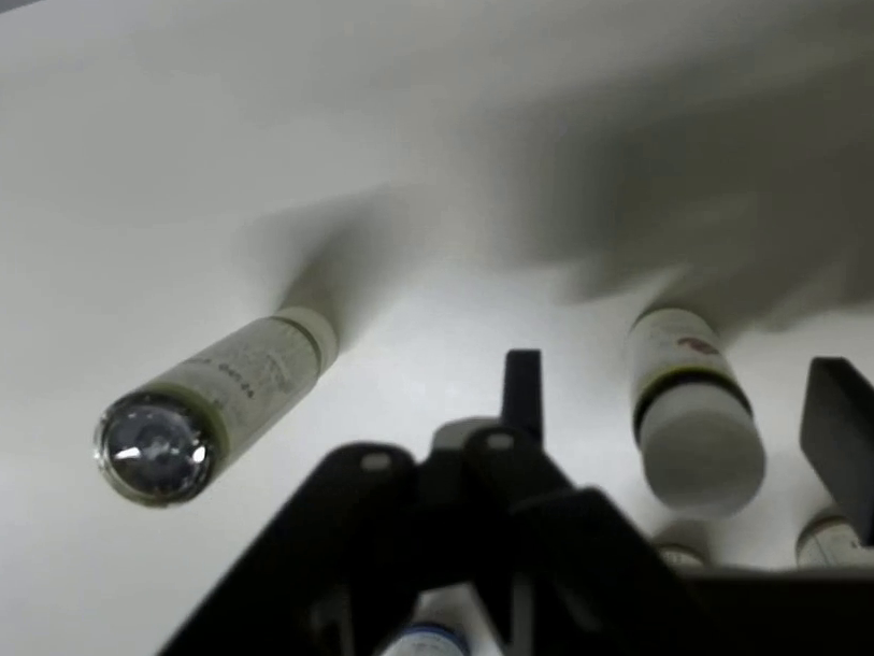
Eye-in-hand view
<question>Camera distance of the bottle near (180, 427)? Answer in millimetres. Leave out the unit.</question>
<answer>148</answer>
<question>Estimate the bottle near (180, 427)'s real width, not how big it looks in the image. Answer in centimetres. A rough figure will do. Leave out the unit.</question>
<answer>2</answer>
